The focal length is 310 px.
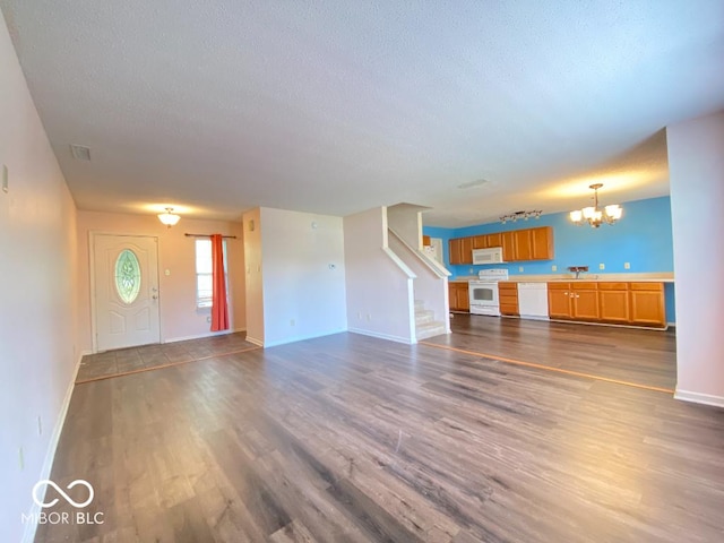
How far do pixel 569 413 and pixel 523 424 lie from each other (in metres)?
0.47

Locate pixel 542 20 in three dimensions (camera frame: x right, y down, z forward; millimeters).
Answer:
(864, -1200, 1467)

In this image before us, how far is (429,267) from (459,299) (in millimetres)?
2500

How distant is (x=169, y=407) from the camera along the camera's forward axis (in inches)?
114

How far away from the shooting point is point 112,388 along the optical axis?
3.45 m

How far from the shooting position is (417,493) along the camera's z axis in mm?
1678

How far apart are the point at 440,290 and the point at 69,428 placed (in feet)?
17.7

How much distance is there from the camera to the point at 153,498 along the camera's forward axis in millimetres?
1702

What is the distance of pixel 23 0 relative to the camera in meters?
1.26

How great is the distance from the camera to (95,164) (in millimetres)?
3037

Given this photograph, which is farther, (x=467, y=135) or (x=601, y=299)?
(x=601, y=299)

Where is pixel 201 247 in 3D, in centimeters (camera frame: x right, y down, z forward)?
(-330, -50, 632)

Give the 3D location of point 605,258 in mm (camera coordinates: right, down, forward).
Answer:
(4974, -265, 6250)

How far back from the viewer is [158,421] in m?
2.63

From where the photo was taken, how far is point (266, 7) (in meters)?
1.34

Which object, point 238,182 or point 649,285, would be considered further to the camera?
point 649,285

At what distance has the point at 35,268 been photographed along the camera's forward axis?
2.00m

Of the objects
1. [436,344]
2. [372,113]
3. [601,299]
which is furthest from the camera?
[601,299]

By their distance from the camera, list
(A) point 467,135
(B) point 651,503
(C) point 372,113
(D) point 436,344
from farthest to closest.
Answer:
(D) point 436,344
(A) point 467,135
(C) point 372,113
(B) point 651,503

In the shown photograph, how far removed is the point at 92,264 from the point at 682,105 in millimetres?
7630

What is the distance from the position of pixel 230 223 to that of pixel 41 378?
502cm

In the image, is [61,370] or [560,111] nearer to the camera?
[560,111]

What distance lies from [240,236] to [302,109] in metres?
5.17
